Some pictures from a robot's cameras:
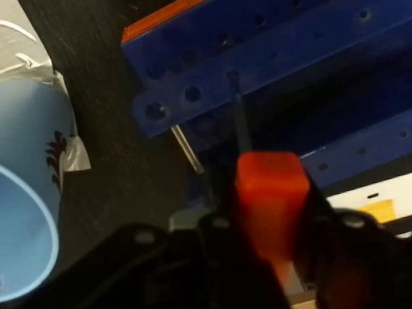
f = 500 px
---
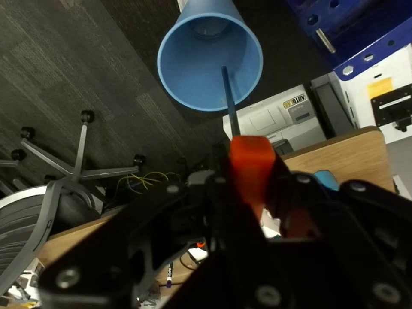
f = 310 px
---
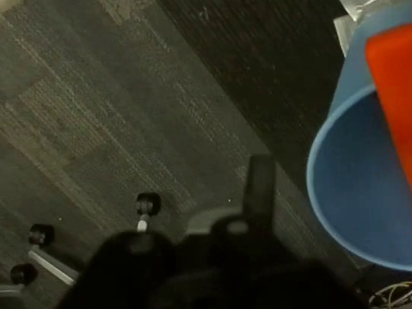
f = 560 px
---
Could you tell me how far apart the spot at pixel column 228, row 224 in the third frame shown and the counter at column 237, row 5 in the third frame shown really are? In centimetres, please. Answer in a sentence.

The counter at column 237, row 5 in the third frame shown lies at a distance from the spot at pixel column 228, row 224 in the third frame shown of about 20.5 centimeters.

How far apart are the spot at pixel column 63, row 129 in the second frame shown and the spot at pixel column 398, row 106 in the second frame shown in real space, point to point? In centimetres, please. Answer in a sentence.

The real-world distance between the spot at pixel column 63, row 129 in the second frame shown and the spot at pixel column 398, row 106 in the second frame shown is approximately 147.9 centimeters.

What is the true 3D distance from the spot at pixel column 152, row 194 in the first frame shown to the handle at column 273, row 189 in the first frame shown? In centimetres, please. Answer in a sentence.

The distance from the spot at pixel column 152, row 194 in the first frame shown to the handle at column 273, row 189 in the first frame shown is 22.3 centimeters.

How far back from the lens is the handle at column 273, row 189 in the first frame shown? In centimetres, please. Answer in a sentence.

As far as I can tell, the handle at column 273, row 189 in the first frame shown is 14.2 centimeters from the camera.

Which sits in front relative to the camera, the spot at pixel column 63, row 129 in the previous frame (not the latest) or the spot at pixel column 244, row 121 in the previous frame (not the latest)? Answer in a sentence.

Of the spot at pixel column 63, row 129 in the previous frame (not the latest) and the spot at pixel column 244, row 121 in the previous frame (not the latest), the shallower in depth is the spot at pixel column 244, row 121 in the previous frame (not the latest).

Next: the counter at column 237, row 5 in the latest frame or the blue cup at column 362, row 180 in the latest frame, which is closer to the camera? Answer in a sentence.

The counter at column 237, row 5 in the latest frame and the blue cup at column 362, row 180 in the latest frame differ in depth, and the closer of them is the blue cup.

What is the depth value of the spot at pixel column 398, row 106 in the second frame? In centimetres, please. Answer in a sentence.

Along the camera's viewing axis, the spot at pixel column 398, row 106 in the second frame is 109.6 centimeters out.

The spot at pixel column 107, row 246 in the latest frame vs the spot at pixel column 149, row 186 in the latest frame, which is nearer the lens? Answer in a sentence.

Between the spot at pixel column 149, row 186 in the latest frame and the spot at pixel column 107, row 246 in the latest frame, the nearer to the camera turns out to be the spot at pixel column 107, row 246 in the latest frame.

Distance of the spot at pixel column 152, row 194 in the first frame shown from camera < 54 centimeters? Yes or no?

yes

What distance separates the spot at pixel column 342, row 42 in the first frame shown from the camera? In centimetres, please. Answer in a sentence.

From the lens, the spot at pixel column 342, row 42 in the first frame shown is about 22.6 centimeters away.

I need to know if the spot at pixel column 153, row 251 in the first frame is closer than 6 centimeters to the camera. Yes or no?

no

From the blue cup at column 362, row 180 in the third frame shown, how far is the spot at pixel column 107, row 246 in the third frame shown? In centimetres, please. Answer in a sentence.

Measured in 3D, the distance from the blue cup at column 362, row 180 in the third frame shown to the spot at pixel column 107, row 246 in the third frame shown is 13.6 centimeters.

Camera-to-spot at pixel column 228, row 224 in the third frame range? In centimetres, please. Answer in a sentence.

As far as I can tell, the spot at pixel column 228, row 224 in the third frame is 12.1 centimeters from the camera.

